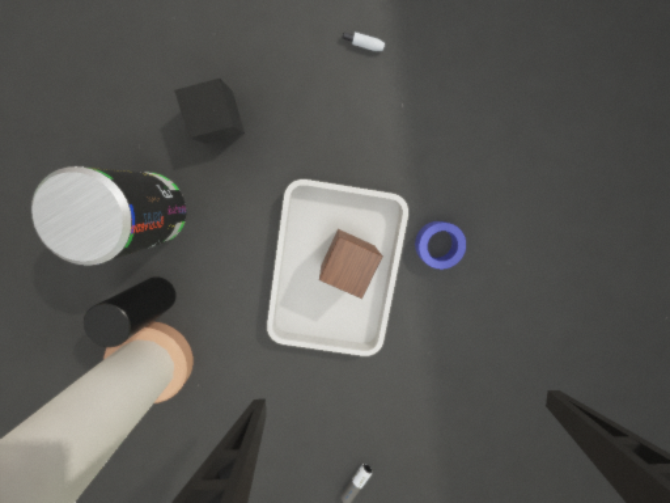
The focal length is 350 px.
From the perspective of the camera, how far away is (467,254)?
37.8 cm

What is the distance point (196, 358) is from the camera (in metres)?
0.40

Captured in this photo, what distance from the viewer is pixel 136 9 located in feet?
1.09

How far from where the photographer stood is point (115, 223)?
0.850 ft

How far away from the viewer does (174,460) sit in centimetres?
42.1

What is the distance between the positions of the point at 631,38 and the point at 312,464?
571mm

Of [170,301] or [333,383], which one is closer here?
[170,301]

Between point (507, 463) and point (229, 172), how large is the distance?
471 mm

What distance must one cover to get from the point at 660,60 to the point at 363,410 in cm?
47.9

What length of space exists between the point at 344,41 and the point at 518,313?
0.34 meters

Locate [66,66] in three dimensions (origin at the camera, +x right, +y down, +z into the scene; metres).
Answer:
(-0.263, -0.181, 0.341)

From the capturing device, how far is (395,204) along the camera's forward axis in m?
0.36

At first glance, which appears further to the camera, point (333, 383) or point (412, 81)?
point (333, 383)

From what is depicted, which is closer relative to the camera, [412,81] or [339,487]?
[412,81]

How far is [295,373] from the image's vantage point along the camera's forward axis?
402mm

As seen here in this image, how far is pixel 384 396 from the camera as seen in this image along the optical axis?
40.8 cm

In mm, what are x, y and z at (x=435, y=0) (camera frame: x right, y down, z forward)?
(96, -240, 333)
